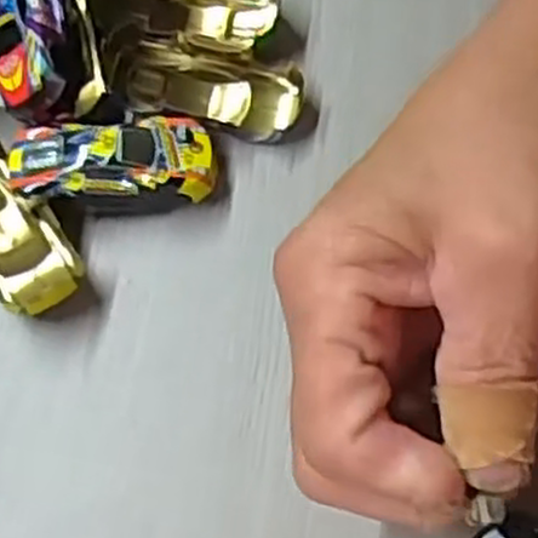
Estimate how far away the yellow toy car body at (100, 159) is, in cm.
29.6
